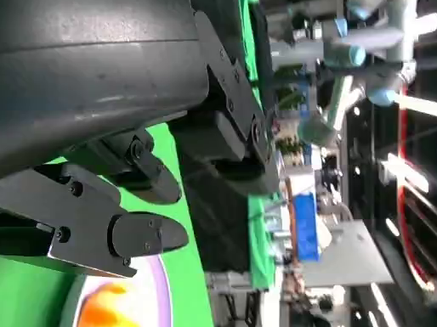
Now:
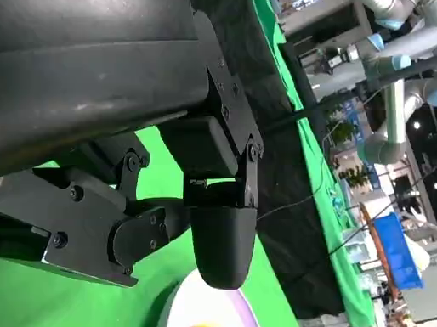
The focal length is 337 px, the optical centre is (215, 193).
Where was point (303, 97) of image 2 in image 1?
[260, 66]
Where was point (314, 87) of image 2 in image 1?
[273, 53]
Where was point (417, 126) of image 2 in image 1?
[356, 112]
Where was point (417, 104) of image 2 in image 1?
[360, 98]
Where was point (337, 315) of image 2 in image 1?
[242, 273]
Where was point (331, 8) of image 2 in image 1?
out of view
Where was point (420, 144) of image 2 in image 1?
[354, 129]
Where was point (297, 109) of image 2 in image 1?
[251, 77]
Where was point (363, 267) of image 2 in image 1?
[275, 235]
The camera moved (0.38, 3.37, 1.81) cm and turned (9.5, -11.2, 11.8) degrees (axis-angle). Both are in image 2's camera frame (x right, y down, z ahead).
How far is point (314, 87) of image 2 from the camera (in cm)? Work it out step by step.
Match in image 1: (273, 53)
Lens distortion: small
With the camera's turn undone = (273, 53) rotated by (-9.5, 11.2, -11.8) degrees = (314, 95)
Shift in y = 95 − 87 = 8 px, too small to triangulate
Estimated depth ≈ 160.5 cm
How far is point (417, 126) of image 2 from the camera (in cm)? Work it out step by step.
Match in image 1: (356, 112)
Lens distortion: small
With the camera's turn undone = (356, 112) rotated by (-9.5, 11.2, -11.8) degrees = (418, 128)
Shift in y = 128 − 126 = 2 px, too small to triangulate
Estimated depth ≈ 555.9 cm
